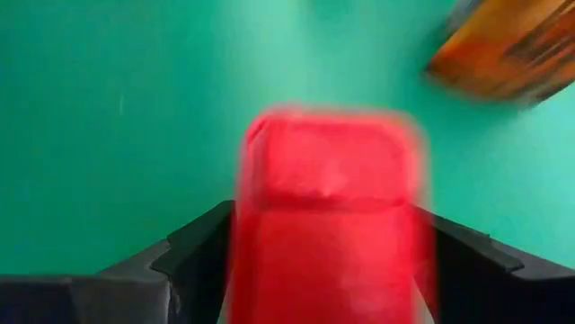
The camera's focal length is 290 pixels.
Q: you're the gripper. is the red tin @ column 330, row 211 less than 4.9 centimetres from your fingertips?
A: yes
